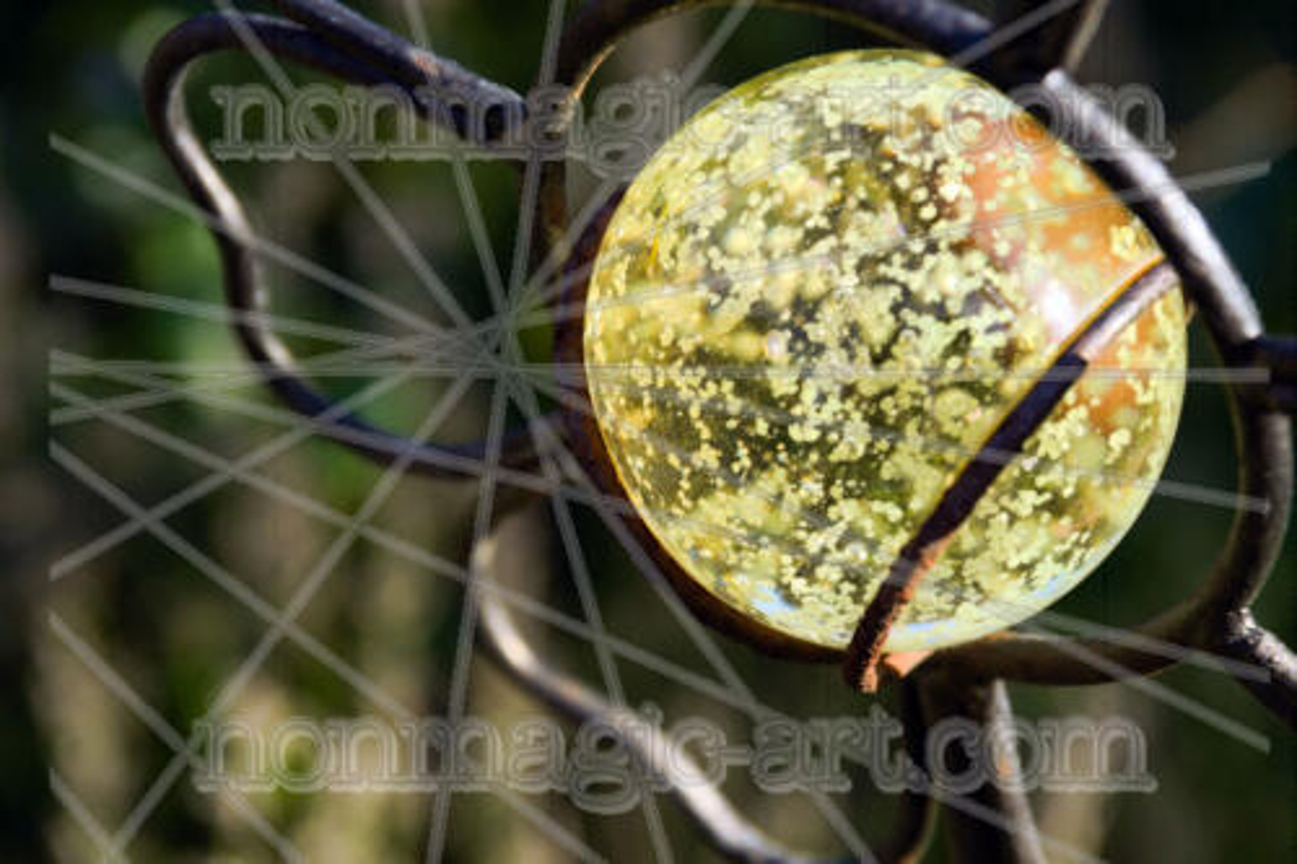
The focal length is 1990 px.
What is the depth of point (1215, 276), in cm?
14.0
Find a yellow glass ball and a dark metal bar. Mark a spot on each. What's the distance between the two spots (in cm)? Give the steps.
Yellow glass ball: pixel (875, 348), depth ≈ 15.0 cm
Dark metal bar: pixel (989, 473), depth ≈ 14.8 cm
Offset in the image plane ≈ 1.2 cm
Depth offset = 15.0 − 14.8 = 0.2 cm
Total distance = √(offset in the image plane² + depth offset²) = √(1.2² + 0.2²) = 1.2 cm
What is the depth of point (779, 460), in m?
0.154
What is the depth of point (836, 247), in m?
0.150
